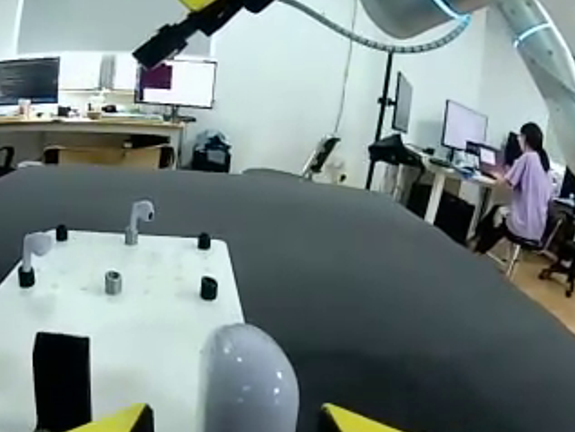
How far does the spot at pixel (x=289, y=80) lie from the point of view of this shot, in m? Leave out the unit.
2.78
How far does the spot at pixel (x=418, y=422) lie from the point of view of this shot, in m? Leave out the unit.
0.16
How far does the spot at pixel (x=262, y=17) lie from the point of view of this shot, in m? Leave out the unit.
2.60
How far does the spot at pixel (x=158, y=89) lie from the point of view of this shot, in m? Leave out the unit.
2.42
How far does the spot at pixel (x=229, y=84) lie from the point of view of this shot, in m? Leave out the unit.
2.70
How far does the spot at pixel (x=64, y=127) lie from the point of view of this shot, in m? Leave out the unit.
1.91
